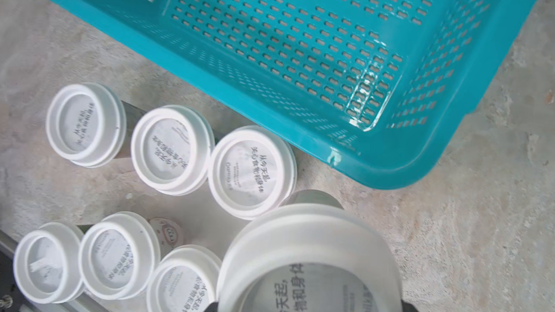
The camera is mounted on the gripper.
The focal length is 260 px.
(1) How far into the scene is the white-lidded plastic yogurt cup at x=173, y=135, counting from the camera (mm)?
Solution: approx. 227 millimeters
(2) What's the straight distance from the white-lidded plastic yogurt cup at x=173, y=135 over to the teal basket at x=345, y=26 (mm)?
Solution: approx. 192 millimeters
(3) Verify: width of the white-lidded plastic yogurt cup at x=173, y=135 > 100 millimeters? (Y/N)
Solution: N
